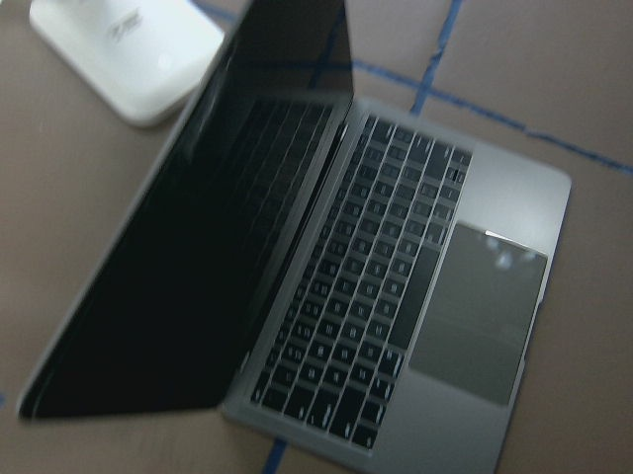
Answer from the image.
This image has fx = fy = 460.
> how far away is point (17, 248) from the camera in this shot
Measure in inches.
14.7
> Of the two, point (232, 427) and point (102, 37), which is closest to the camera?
point (232, 427)
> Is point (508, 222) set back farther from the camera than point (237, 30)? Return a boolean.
True
